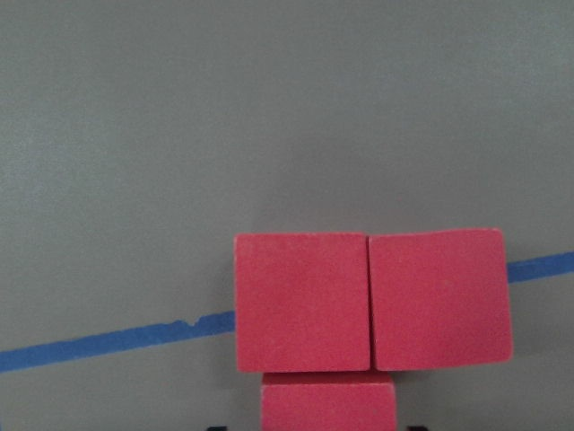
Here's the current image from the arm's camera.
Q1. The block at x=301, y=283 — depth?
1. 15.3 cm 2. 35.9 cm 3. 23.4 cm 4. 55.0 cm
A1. 1. 15.3 cm

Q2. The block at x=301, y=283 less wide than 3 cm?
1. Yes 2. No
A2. 2. No

